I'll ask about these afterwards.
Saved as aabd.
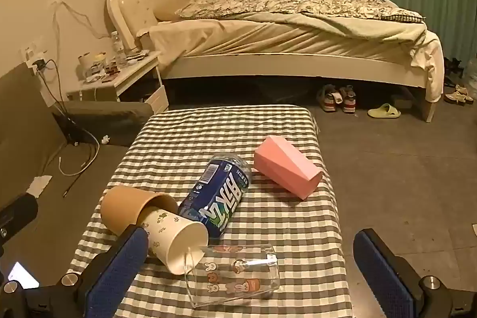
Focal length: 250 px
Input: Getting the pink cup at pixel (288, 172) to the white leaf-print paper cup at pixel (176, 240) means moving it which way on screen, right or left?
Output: Left.
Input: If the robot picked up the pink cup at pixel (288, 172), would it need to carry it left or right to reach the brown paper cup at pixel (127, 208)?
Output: Left.
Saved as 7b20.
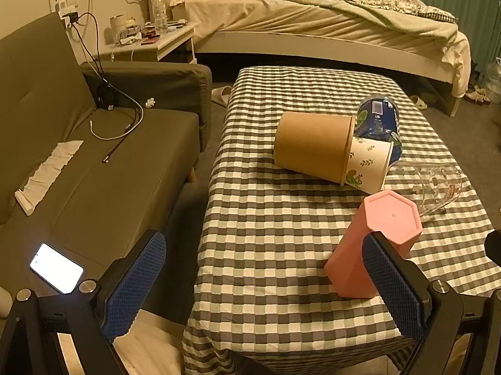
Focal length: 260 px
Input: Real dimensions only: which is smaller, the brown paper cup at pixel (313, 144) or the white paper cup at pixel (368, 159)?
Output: The white paper cup.
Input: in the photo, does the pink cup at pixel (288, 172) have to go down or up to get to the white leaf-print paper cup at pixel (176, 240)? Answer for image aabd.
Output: Down.
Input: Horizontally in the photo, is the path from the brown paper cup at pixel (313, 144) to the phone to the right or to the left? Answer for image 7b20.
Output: Left.
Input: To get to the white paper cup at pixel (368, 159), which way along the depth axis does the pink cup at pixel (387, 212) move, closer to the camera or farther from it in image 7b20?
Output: Farther.
